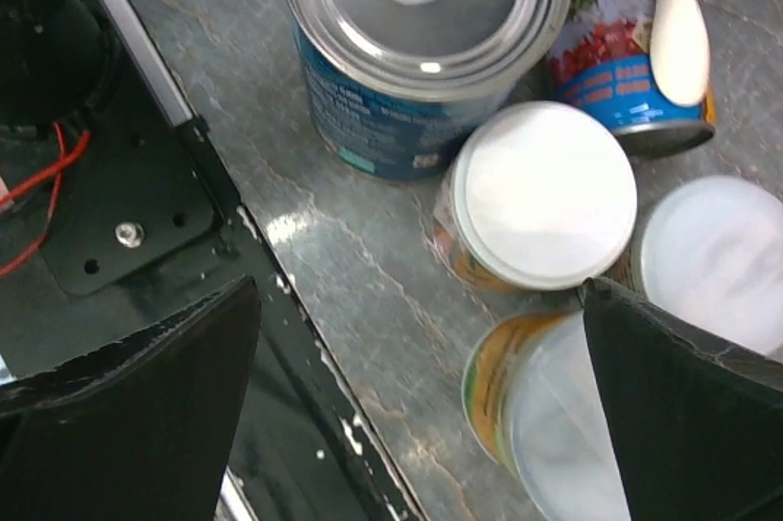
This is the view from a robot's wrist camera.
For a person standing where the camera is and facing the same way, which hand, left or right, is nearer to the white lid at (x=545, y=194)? Right.
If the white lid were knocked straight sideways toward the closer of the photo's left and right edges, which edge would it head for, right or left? Right.
